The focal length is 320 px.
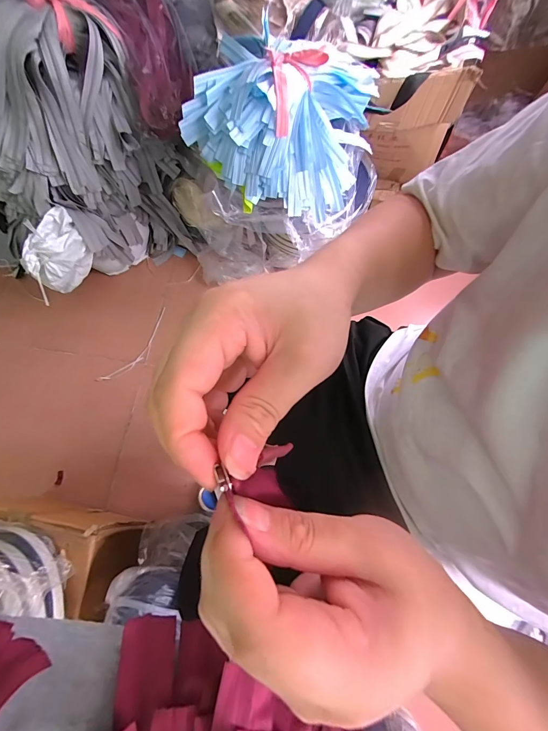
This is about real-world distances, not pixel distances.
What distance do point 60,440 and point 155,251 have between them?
69.7cm

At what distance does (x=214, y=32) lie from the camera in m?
0.783

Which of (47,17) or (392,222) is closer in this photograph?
(392,222)

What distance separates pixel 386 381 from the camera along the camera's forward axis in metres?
0.448

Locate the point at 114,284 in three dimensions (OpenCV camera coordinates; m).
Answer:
(-0.553, -0.286, 1.065)

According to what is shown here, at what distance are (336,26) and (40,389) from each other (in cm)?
136.5

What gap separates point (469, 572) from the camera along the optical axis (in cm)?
34.2

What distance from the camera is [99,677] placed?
0.836ft

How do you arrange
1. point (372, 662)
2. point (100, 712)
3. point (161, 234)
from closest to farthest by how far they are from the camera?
point (372, 662)
point (100, 712)
point (161, 234)

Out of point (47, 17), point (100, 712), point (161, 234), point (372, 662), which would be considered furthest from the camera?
point (161, 234)

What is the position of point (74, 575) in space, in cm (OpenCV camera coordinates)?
(-37.7, 38.8, 60.9)

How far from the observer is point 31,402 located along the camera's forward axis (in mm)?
1009

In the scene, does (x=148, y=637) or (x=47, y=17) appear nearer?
(x=148, y=637)

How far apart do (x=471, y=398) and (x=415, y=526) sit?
18.2 centimetres

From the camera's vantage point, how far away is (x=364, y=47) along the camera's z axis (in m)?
0.821

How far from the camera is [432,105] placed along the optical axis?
2.700 feet

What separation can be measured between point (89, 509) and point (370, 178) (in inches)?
48.29

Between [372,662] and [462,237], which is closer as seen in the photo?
[372,662]

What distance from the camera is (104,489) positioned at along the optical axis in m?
0.937

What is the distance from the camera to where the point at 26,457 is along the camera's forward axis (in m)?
0.964

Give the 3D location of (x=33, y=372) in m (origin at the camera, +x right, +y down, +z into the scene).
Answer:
(-0.801, 0.018, 1.027)

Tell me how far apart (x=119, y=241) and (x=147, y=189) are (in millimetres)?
184

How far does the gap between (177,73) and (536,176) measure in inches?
38.98
